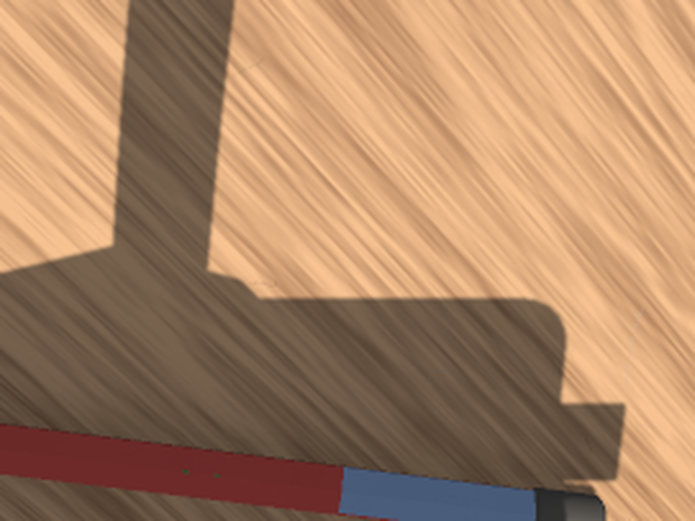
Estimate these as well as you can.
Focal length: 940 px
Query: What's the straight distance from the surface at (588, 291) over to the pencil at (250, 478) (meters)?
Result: roughly 0.067 meters
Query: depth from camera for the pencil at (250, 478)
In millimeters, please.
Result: Roughly 162 millimeters.
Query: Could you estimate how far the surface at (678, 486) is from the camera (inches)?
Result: It's 6.9 inches away.
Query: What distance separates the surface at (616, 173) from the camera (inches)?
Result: Approximately 6.0 inches.
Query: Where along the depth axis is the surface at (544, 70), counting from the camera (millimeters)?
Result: Close to 148 millimeters.
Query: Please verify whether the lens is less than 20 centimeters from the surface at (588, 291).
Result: yes
